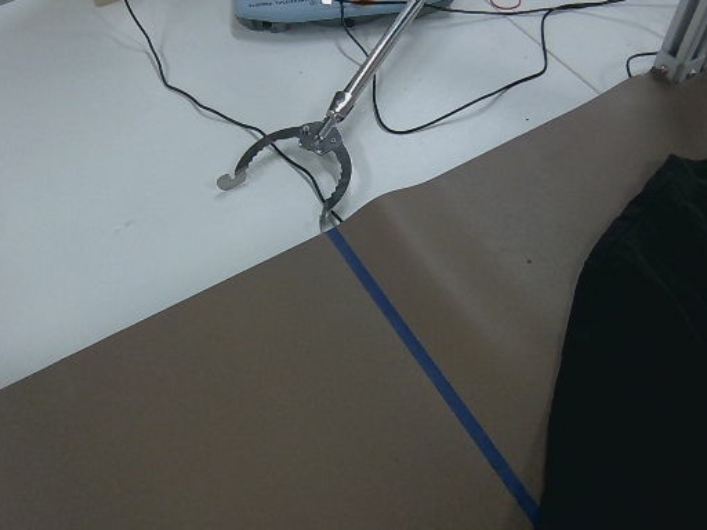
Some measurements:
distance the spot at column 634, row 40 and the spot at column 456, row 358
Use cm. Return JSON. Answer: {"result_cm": 57.7}
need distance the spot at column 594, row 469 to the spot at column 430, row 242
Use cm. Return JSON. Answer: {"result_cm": 21.4}
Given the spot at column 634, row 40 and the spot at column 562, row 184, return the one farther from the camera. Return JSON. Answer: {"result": "spot at column 634, row 40"}
